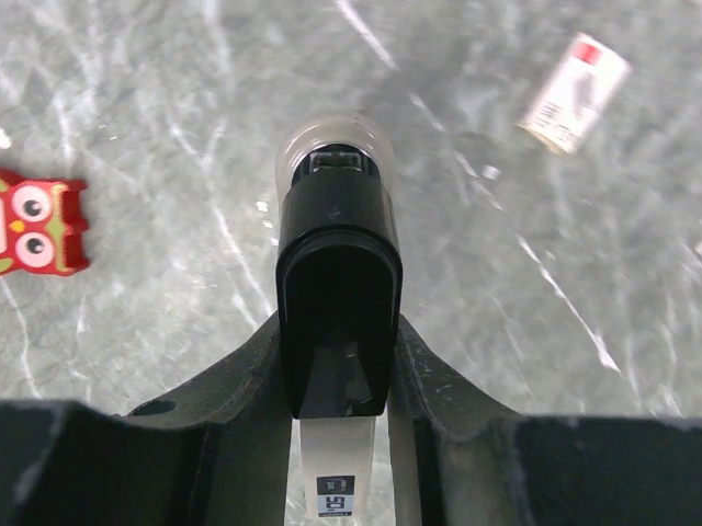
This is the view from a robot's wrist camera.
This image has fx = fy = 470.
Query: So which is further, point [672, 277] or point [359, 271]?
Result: point [672, 277]
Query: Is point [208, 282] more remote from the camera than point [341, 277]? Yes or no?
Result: yes
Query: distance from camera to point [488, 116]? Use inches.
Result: approx. 10.1 inches
